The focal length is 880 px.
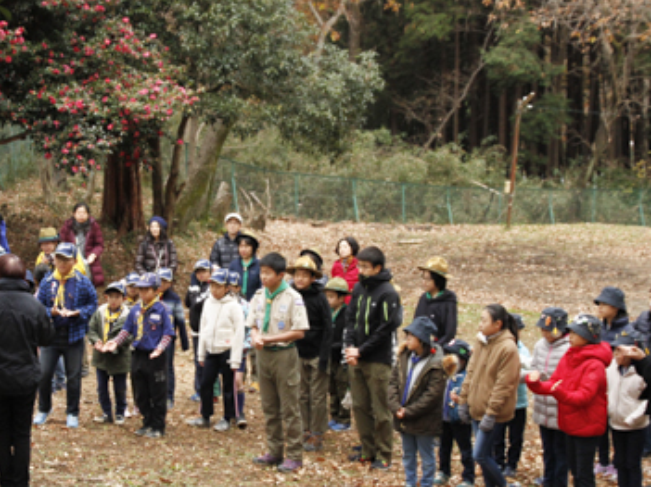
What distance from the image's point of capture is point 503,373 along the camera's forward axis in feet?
23.9

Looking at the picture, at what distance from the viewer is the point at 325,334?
29.0 feet

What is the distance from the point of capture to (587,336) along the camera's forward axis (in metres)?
7.25

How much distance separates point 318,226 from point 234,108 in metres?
15.3

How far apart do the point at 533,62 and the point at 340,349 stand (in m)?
32.1

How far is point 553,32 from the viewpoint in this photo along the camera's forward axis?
42087 mm

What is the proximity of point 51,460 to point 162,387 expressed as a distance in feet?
5.05

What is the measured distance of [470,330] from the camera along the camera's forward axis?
55.7 ft

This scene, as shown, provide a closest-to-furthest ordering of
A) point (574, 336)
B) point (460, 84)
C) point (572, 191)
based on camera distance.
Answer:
1. point (574, 336)
2. point (572, 191)
3. point (460, 84)

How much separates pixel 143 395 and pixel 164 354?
46 cm

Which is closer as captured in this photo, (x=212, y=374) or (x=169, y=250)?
(x=212, y=374)

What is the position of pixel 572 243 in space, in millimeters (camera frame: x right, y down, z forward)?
(7750, 21, 28576)

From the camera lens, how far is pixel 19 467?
6328 mm

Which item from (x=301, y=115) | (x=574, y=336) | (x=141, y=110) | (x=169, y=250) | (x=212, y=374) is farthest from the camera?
(x=301, y=115)

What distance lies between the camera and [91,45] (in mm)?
14948

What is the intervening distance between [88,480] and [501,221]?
101 feet

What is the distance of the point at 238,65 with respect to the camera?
16787mm

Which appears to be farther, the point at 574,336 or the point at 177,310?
the point at 177,310

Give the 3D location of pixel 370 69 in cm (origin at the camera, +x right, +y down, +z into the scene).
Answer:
(102, -408, 2105)

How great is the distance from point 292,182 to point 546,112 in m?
16.8

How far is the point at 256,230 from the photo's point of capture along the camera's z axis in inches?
1054

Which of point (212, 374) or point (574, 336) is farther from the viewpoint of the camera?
point (212, 374)

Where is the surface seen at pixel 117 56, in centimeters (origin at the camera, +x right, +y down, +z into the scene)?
(-361, -326, 1527)
